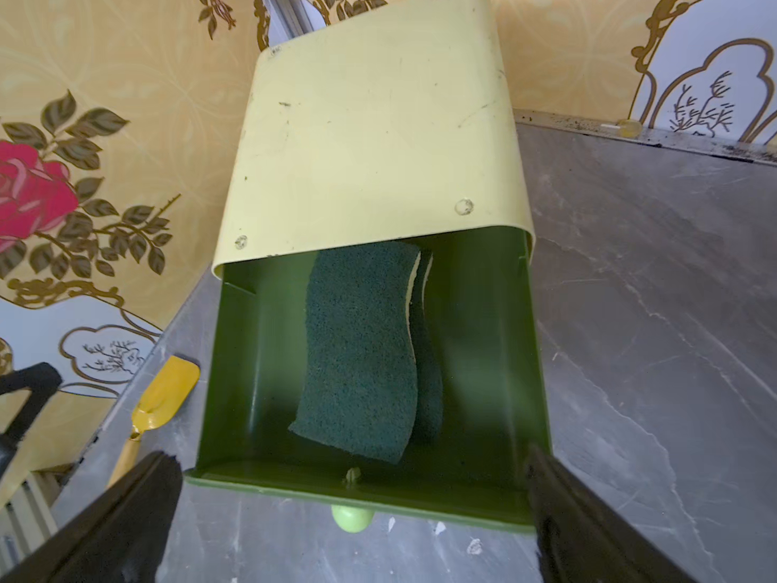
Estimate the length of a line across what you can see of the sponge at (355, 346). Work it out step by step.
Real size ≈ 6.4 cm
Edge pixels: (307, 341), (413, 354)
Size in pixels = √((413 − 307)² + (354 − 341)²) = 107 px
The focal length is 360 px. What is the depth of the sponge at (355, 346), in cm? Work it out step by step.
Distance = focal length × real size ÷ size in pixels = 360 × 6.4 ÷ 107 = 21.5 cm
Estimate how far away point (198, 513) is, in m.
0.396
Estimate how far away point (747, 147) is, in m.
0.365
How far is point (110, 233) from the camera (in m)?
0.483
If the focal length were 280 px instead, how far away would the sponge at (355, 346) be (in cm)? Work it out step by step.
Distance = focal length × real size ÷ size in pixels = 280 × 6.4 ÷ 107 = 16.7 cm
